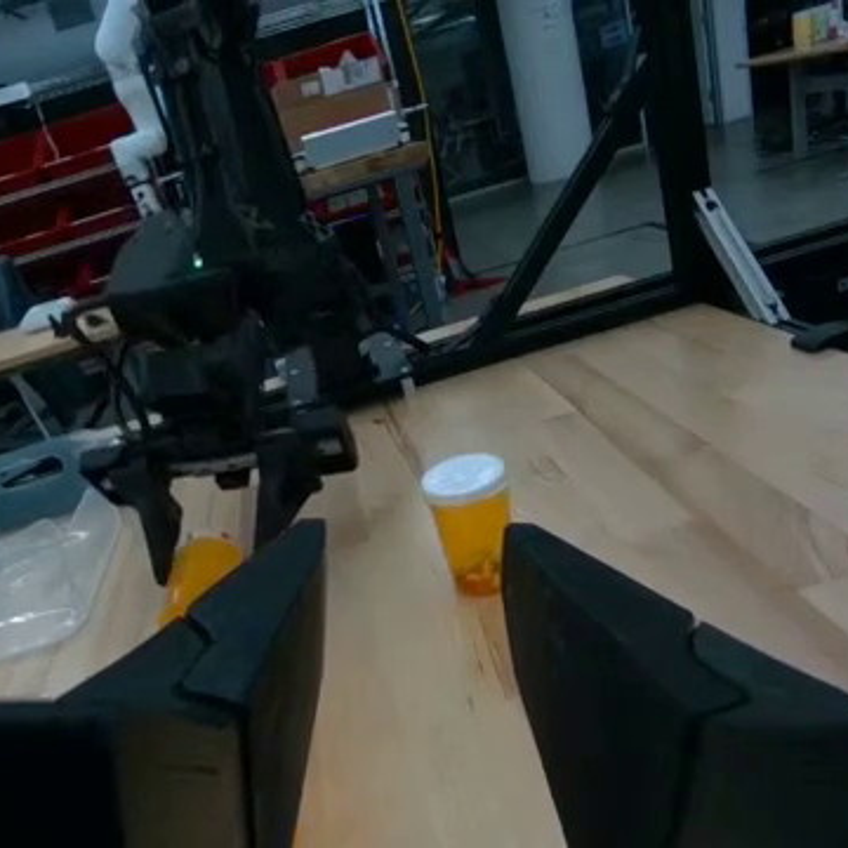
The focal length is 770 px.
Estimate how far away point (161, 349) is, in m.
0.478
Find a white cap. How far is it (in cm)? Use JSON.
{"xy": [465, 479], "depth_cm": 40.1}
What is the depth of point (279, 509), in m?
0.478
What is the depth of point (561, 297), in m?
0.855
